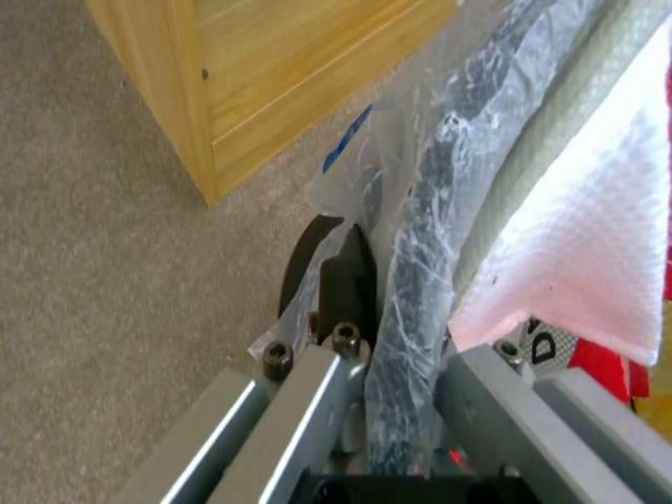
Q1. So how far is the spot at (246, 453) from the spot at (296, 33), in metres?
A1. 0.456 meters

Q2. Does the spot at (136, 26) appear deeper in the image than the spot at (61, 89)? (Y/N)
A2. N

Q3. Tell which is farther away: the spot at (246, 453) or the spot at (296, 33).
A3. the spot at (296, 33)

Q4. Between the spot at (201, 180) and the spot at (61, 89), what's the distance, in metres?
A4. 0.237 meters

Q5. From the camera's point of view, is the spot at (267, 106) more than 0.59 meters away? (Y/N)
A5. N

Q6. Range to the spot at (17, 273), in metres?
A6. 0.382 meters

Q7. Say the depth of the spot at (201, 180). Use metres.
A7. 0.418 meters

